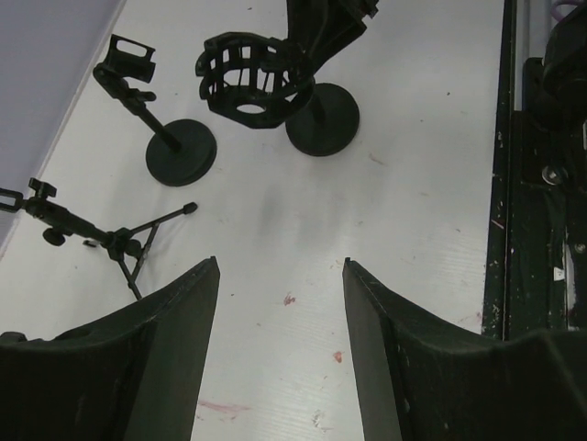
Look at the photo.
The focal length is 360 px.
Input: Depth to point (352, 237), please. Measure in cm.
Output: Point (352, 237) sits about 48.2 centimeters away.
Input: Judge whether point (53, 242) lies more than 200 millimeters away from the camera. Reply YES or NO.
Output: YES
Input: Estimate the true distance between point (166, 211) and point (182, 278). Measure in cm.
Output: Somewhere around 45.3 centimeters.
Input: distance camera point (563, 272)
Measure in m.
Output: The camera is 0.422 meters from point (563, 272).
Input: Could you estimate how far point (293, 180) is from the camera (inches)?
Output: It's about 20.7 inches away.
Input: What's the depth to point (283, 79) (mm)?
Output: 334 millimeters, roughly.
